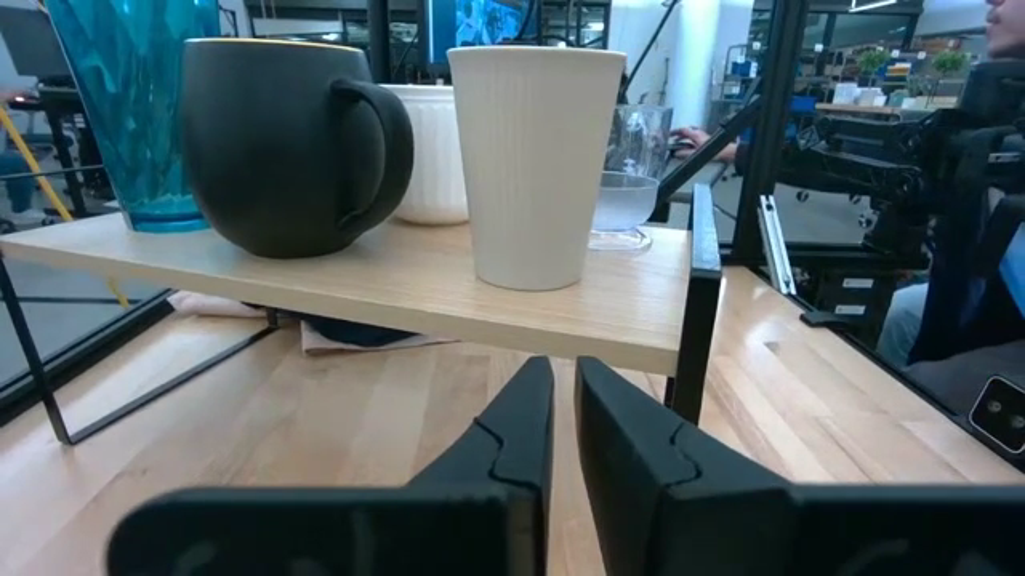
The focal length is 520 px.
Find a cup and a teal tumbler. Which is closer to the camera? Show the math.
Cup: at (535, 93), depth ≈ 20.8 cm
Teal tumbler: at (122, 34), depth ≈ 28.7 cm
Depths: 20.8 < 28.7
Closer: cup
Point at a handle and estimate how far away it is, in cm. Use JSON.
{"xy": [354, 90], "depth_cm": 24.4}
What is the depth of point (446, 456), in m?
0.065
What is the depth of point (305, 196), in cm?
26.1
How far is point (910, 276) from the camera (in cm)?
82.9
